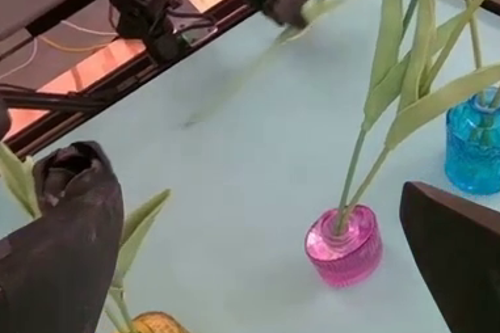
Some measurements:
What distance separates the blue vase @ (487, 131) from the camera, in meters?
Approximately 0.356 meters.
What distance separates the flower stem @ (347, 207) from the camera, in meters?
Approximately 0.351 meters.
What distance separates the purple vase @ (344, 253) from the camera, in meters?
Approximately 0.354 meters.
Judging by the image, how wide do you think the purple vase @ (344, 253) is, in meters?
Approximately 0.065 meters.
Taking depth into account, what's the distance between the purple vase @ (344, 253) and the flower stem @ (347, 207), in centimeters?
Approximately 3.9 centimeters.
